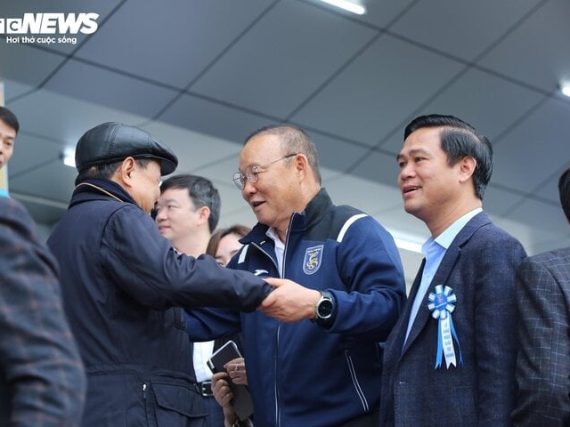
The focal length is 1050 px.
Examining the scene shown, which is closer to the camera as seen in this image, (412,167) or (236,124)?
(412,167)

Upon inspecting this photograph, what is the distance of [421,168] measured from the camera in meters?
3.15

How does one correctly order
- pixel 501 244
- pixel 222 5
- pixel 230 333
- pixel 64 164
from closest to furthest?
pixel 501 244
pixel 230 333
pixel 222 5
pixel 64 164

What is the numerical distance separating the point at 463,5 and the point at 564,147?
6.53 feet

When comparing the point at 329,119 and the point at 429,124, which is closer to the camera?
the point at 429,124

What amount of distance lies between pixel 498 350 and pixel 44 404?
4.58 ft

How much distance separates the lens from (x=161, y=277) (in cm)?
284

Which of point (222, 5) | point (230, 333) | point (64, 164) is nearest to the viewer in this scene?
point (230, 333)

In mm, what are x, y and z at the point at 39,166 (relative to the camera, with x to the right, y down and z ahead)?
(-1745, -332, 7464)

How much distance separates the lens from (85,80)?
21.1 ft

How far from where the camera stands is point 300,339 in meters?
3.24

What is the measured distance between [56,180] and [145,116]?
1235 millimetres

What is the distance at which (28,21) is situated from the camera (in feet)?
19.8

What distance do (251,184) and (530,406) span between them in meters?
1.32

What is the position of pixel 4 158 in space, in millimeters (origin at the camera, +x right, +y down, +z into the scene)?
(-1233, -240, 4607)

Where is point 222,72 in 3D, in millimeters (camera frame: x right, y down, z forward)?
(-396, -889, 6619)

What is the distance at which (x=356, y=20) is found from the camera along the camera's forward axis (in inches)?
255

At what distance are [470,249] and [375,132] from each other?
4583mm

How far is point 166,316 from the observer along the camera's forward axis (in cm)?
306

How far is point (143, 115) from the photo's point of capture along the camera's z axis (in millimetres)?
6812

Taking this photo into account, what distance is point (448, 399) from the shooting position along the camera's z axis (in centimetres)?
277

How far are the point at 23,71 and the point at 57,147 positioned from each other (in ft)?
3.32

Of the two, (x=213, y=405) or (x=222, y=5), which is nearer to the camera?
(x=213, y=405)
